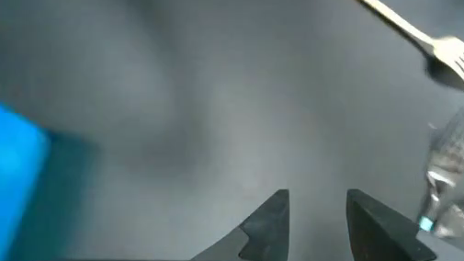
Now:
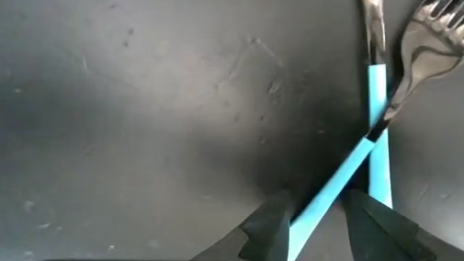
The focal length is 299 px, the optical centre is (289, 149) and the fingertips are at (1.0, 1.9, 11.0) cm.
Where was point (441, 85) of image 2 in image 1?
[460, 241]
